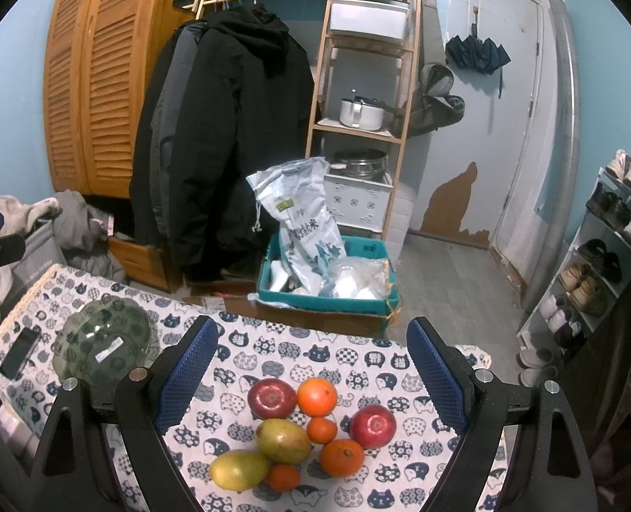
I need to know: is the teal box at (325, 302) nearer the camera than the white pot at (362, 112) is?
Yep

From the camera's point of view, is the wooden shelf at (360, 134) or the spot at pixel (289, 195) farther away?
The wooden shelf at (360, 134) is the more distant one.

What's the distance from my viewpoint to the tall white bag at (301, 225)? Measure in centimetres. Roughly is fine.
It's about 69 centimetres away.

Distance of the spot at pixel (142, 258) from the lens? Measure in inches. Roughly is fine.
Estimated at 36 inches.

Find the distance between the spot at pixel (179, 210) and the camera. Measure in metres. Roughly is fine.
It's about 0.63 metres away.

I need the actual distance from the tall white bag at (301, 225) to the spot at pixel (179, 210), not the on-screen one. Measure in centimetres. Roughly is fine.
Roughly 33 centimetres in a straight line.

